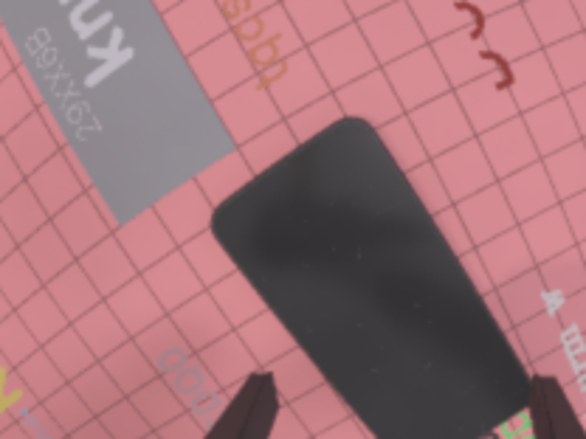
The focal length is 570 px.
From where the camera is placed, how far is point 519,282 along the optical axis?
0.750 feet

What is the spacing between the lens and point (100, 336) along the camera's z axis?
24.1 centimetres

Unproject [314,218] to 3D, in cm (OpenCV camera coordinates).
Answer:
(0.8, -0.1, 21.9)

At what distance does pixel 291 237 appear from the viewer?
0.221 meters

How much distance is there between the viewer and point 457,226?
225 millimetres

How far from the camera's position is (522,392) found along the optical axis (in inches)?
9.03

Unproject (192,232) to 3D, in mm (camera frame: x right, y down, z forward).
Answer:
(-41, 4, 231)

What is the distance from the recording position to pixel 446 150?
220 millimetres

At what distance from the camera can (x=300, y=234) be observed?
0.724 feet

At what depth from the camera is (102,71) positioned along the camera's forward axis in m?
0.220
